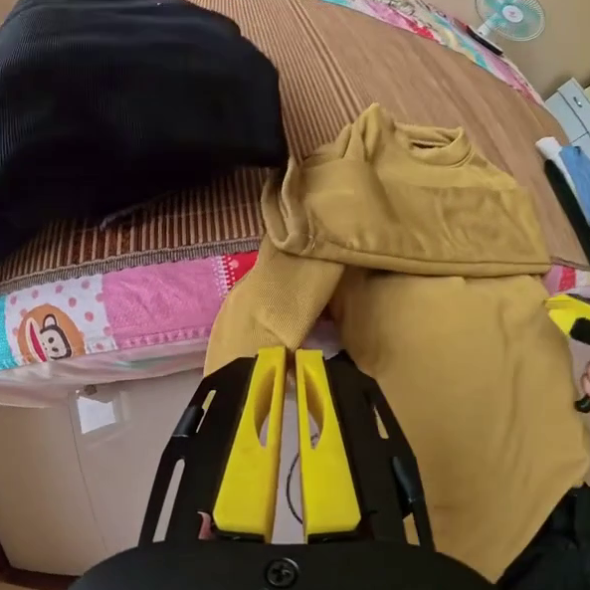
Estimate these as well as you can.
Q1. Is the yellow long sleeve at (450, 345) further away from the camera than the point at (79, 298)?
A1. Yes

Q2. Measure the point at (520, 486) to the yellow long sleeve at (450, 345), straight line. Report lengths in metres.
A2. Approximately 0.207 metres.

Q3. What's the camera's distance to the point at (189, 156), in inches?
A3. Looks like 8.7 inches.

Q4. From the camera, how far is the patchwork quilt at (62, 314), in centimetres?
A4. 24.9 centimetres.

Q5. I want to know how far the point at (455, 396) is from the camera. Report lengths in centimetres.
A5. I'd estimate 27.9 centimetres.

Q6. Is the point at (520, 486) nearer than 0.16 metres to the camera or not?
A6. No

